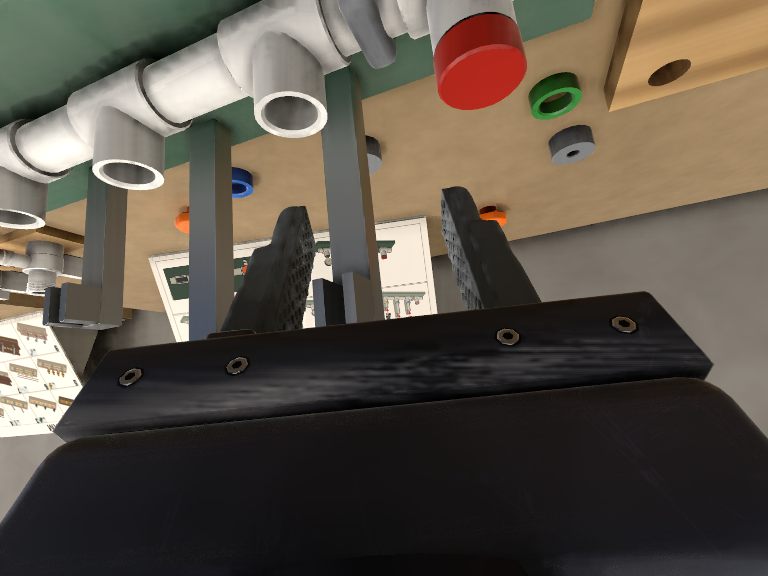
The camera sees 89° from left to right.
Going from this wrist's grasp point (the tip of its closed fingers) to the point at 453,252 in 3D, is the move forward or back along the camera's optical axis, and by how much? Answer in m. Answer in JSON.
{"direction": "back", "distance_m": 0.022}

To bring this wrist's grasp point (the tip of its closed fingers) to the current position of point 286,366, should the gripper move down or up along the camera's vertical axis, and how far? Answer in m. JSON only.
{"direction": "down", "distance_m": 0.043}

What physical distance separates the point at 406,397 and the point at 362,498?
1.7 centimetres

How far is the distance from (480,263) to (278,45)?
14.8cm

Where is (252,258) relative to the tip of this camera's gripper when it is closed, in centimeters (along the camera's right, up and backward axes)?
(-3.9, -1.9, 3.3)

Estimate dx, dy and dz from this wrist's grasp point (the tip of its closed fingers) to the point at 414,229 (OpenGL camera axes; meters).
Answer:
(0.047, 0.055, -0.398)

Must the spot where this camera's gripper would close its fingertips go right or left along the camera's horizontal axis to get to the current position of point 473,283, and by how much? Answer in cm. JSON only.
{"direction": "right", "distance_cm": 2.8}

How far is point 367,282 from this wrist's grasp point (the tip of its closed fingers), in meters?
0.06

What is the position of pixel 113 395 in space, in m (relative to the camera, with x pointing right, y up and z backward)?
(-0.049, -0.020, -0.072)

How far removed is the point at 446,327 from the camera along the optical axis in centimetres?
7.5

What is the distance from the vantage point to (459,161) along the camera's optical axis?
1.392ft

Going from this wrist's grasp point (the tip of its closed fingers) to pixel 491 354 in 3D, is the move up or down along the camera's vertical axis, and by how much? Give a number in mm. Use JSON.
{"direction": "down", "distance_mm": 40}

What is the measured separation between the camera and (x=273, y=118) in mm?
202

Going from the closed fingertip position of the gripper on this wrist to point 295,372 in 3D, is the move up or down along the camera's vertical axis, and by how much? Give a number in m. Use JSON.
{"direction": "down", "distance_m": 0.044}

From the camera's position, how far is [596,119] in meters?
0.38

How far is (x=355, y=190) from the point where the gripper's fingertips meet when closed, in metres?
0.08

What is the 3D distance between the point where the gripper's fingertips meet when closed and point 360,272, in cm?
6.8

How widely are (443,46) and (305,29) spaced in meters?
0.07

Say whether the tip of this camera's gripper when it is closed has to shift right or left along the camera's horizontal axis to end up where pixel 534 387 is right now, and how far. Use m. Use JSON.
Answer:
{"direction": "right", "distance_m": 0.028}

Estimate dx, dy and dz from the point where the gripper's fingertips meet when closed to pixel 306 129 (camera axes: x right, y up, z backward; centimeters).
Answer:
(-3.7, 5.5, -4.5)
